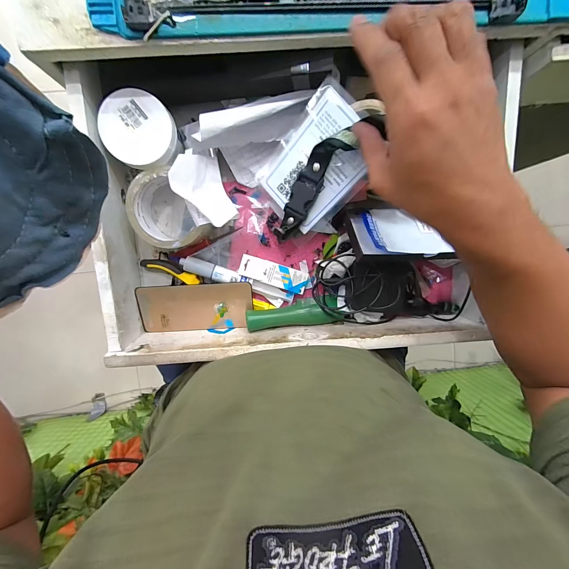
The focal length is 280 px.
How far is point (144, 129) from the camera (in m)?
0.30
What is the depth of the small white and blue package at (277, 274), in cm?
38.2
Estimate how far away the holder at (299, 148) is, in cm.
32.5
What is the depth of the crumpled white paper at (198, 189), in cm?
31.0
